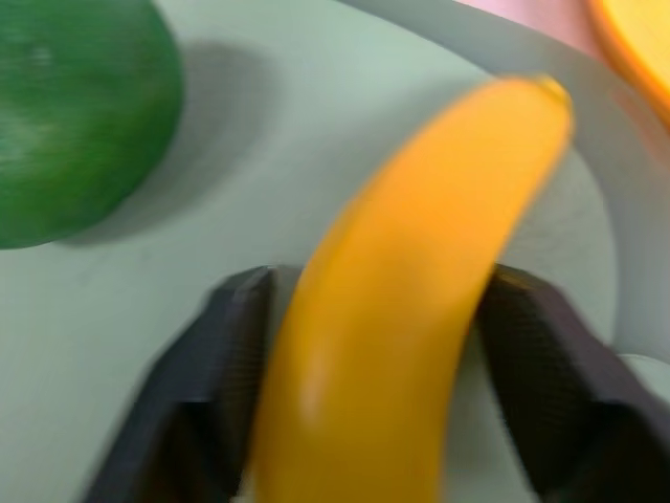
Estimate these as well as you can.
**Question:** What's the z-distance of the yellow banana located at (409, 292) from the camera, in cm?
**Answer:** 8 centimetres or so.

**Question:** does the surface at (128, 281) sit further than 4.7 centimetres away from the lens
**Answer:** yes

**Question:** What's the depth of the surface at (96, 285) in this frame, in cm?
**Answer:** Around 10 centimetres.

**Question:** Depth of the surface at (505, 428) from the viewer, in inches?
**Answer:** 3 inches or so.

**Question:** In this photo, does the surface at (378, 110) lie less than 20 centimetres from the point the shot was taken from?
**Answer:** yes

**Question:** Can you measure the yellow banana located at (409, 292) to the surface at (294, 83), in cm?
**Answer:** ~8 centimetres

